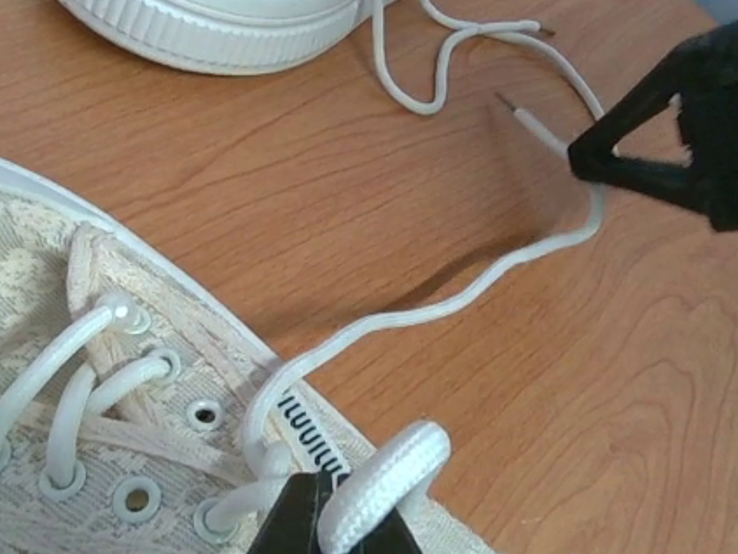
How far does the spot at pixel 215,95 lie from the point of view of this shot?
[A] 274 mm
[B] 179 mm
A
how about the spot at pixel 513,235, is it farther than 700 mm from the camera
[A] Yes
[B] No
B
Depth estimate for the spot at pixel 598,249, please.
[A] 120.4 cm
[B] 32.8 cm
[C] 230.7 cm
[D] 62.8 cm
B
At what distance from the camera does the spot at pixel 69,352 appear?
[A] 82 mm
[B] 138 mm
B
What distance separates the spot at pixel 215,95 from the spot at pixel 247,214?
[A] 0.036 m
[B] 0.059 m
B
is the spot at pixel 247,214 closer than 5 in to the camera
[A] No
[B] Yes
A
